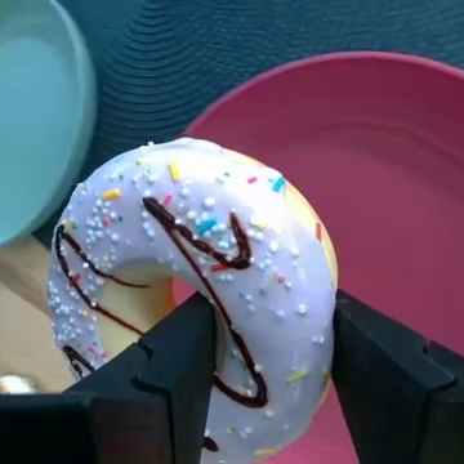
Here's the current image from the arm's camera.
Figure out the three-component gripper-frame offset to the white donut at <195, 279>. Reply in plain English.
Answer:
To get to the white donut at <195, 279>: 19 mm to the left, 14 mm up and 13 mm back.
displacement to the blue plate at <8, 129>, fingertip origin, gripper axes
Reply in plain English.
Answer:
Approximately 186 mm to the left, 19 mm up and 236 mm forward.
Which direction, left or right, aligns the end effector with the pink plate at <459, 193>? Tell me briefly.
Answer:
Pretty sure it's right.
